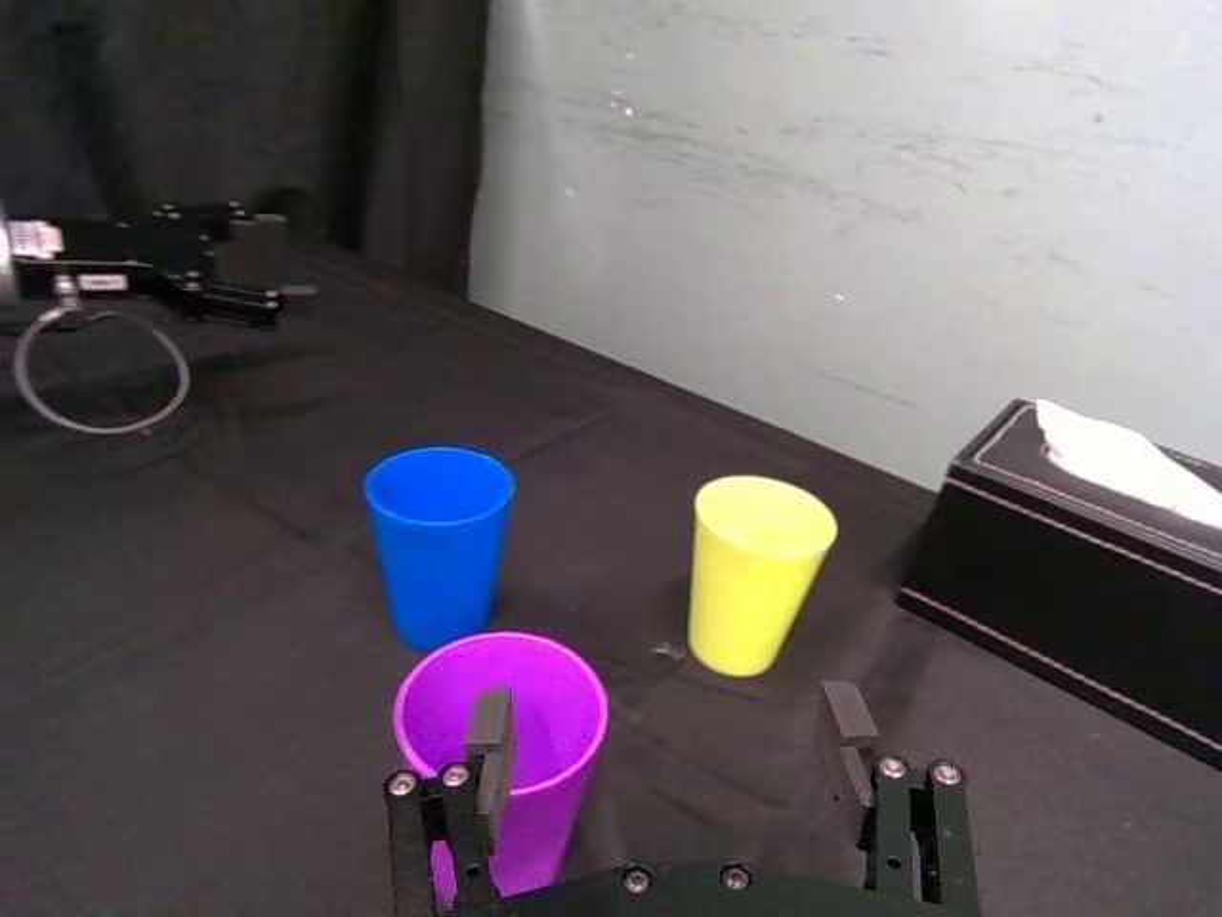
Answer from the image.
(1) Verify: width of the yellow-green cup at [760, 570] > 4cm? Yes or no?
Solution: Yes.
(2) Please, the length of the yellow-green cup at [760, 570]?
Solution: About 9.5cm.
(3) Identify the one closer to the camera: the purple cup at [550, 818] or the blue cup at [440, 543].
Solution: The purple cup.
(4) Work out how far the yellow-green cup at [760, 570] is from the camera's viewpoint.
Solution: About 32.0cm.
